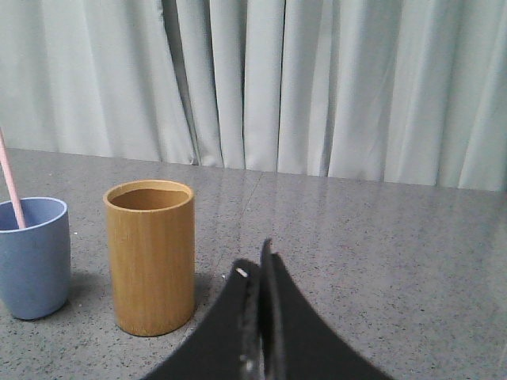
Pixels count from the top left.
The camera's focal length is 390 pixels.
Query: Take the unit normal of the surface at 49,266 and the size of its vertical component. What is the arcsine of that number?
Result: About 7°.
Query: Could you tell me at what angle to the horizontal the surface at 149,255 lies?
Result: About 89°.
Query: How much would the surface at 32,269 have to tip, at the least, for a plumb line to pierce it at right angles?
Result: About 83°.
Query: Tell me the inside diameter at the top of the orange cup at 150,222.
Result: About 0.078 m.
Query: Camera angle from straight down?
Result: About 69°.
